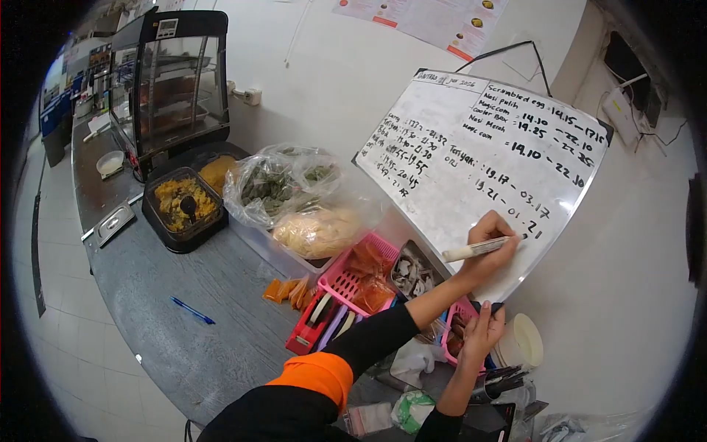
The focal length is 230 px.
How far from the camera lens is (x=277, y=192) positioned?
0.588 meters

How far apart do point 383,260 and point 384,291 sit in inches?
5.40

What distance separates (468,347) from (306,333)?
33.8 centimetres

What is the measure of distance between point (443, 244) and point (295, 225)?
1.067ft

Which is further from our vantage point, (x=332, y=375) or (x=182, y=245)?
(x=182, y=245)

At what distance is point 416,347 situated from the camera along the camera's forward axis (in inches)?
19.68

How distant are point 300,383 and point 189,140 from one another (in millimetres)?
964

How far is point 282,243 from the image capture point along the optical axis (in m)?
0.522

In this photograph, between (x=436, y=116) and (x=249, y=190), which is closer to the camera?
(x=436, y=116)

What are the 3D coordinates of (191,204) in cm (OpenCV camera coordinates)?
(-52.7, -8.0, 57.1)

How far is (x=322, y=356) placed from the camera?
9.81 inches

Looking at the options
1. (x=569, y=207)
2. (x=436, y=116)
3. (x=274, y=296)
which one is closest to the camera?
(x=569, y=207)

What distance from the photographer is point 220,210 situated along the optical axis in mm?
620

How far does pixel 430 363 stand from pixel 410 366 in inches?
1.95

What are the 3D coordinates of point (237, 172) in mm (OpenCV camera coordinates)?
(-315, -150, 519)

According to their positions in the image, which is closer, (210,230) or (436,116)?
(436,116)

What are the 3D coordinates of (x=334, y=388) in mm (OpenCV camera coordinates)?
(-26, 179, 209)

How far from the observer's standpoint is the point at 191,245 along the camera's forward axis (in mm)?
535

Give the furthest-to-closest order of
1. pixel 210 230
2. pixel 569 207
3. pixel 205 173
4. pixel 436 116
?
pixel 205 173, pixel 210 230, pixel 436 116, pixel 569 207

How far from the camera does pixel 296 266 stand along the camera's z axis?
611mm

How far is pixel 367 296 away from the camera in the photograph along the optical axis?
61.7 cm

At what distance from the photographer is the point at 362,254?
2.278 feet

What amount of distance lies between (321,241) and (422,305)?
281 mm
